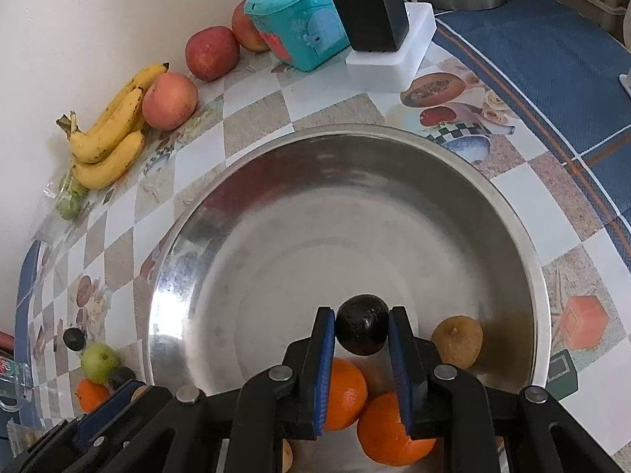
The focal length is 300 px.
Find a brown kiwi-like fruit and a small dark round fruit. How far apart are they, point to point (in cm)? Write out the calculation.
Brown kiwi-like fruit: pixel (456, 339), depth ≈ 12.2 cm
Small dark round fruit: pixel (363, 316), depth ≈ 11.7 cm
Difference across the image ≈ 4.3 cm
Depth difference = 12.2 − 11.7 = 0.5 cm
Total distance = √(difference across the image² + depth difference²) = √(4.3² + 0.5²) = 4.3 cm
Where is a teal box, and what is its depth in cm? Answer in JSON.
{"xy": [294, 14], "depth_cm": 20.1}
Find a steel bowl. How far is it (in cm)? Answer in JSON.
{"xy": [327, 214], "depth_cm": 18.9}
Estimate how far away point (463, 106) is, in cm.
19.5
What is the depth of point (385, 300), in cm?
16.1
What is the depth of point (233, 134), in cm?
25.2
